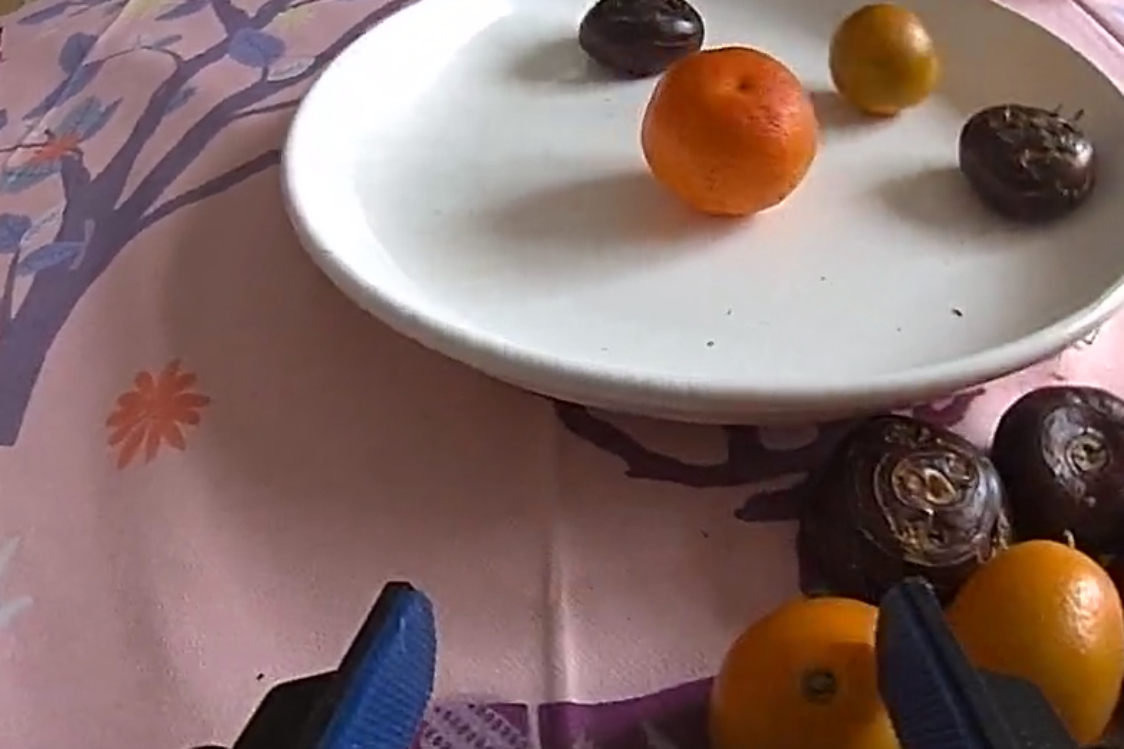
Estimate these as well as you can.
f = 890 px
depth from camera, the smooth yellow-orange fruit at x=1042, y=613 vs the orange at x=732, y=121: closer
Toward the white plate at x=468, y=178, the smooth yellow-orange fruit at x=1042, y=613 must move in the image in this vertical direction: up.
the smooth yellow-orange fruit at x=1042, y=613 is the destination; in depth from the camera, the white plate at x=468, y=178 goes closer
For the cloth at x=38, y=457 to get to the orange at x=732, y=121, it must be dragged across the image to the right.
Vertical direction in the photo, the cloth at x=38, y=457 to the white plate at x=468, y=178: up.
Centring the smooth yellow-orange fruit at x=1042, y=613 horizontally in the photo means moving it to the left.
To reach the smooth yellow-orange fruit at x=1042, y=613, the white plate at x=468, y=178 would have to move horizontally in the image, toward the right.
